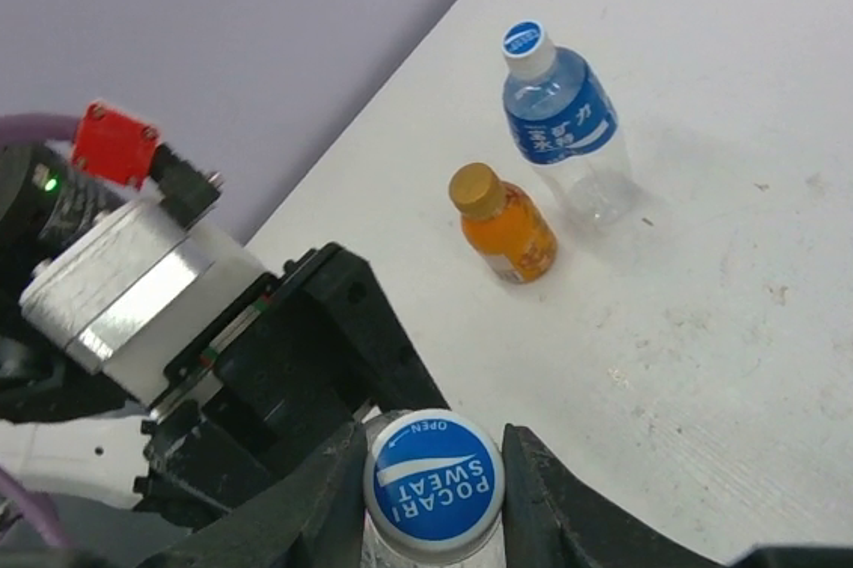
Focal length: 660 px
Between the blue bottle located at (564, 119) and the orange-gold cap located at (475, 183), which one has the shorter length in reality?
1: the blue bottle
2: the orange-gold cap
2
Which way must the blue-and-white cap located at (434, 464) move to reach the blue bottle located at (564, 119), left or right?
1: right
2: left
1
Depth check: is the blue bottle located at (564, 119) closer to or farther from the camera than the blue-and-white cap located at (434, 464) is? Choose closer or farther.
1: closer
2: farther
2
